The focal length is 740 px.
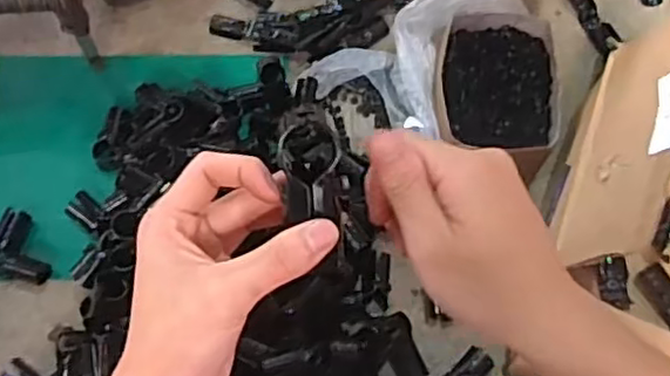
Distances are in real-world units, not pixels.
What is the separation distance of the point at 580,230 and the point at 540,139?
0.206m

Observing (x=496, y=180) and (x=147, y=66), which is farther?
(x=147, y=66)

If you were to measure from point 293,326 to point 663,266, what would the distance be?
16.84 inches

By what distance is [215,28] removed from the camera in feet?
3.406

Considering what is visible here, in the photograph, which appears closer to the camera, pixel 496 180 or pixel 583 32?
pixel 496 180

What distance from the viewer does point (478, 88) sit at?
98.8 cm

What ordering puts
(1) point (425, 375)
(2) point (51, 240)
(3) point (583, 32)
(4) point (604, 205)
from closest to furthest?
(4) point (604, 205)
(1) point (425, 375)
(2) point (51, 240)
(3) point (583, 32)

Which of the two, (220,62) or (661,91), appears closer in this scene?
(661,91)

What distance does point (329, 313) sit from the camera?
2.765ft

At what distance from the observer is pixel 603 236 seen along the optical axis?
754 mm

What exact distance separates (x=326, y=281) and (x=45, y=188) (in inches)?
16.30

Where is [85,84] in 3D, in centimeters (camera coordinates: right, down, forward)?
(-34.6, -14.3, 100.4)

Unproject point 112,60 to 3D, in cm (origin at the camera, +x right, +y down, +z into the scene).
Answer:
(-31.1, -17.8, 101.3)

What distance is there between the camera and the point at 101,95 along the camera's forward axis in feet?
3.310

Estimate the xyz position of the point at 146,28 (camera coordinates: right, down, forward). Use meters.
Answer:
(-0.269, -0.227, 1.035)

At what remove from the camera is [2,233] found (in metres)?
0.880

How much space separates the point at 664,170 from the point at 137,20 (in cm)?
71.3

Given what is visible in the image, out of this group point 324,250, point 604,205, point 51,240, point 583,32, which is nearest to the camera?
point 324,250

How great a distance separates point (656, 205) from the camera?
0.706 metres

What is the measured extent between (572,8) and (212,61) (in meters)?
0.532

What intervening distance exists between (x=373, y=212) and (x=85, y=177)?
70.1cm

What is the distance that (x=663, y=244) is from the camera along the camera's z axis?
87.4cm

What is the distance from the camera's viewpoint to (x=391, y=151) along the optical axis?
14.39 inches
